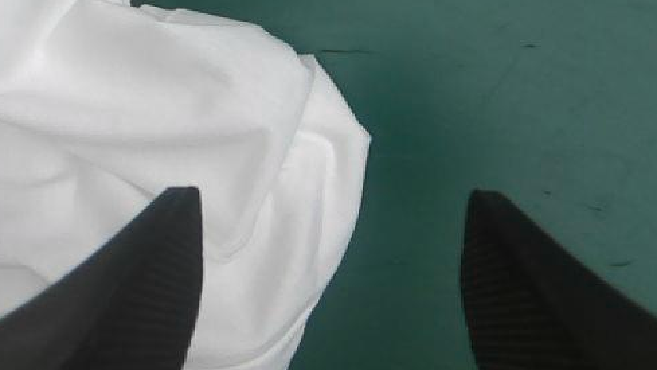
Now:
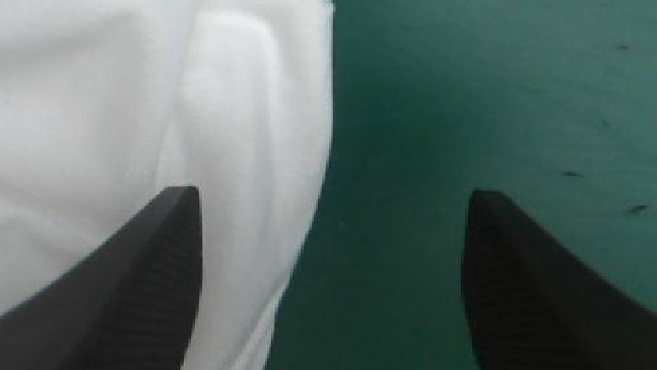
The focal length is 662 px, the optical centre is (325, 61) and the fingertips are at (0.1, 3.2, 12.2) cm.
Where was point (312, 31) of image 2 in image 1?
[355, 151]
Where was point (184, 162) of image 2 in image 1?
[273, 213]
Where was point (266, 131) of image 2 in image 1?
[321, 204]
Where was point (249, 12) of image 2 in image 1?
[323, 135]
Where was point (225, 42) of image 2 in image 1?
[307, 150]
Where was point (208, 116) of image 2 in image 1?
[290, 190]
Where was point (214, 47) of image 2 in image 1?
[301, 152]
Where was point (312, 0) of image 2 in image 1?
[359, 133]
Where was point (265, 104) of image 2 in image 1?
[323, 188]
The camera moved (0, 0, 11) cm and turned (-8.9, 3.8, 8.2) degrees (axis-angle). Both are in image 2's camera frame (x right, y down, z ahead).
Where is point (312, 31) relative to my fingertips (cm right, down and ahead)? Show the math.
Same point in image 1: (355, 151)
Lens distortion: small, but the point shifts too little to triangulate reliably
Depth by eye ≈ 15.1 cm
Right of the camera = (x − centre x) × depth / focal length = (312 − 325) × 15.1 / 662 = -0.3 cm
Down from the camera = (y − centre y) × depth / focal length = (31 − 61) × 15.1 / 662 = -0.7 cm
Offset = (right, down, depth) − fingertips = (-0.3, -0.7, 15.1) − (0.1, 3.2, 12.2) = (-0.4, -3.9, 2.9) cm
Between the fingers? no
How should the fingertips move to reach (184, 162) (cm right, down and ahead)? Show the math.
Same point in image 1: (273, 213)
Lens distortion: small
With the camera's turn undone = (273, 213) rotated by (8.9, -3.8, -8.2) degrees = (245, 117)
Disparity in x = 245 − 184 = 61 px
Pixels from centre = 245 − 325 = -80 px
Depth = (focal length × move right − pixels from centre × move ahead) / disparity = (662 × 0 − (-80) × 11) / 61 = (0 − (-880)) / 61 = 880 / 61 = 14.4 cm
Right of the camera = (x − centre x) × depth / focal length = (184 − 325) × 14.4 / 662 = -3.1 cm
Down from the camera = (y − centre y) × depth / focal length = (162 − 61) × 14.4 / 662 = 2.2 cm
Offset = (right, down, depth) − fingertips = (-3.1, 2.2, 14.4) − (0.1, 3.2, 12.2) = (-3.2, -1.0, 2.2) cm
Between the fingers? no
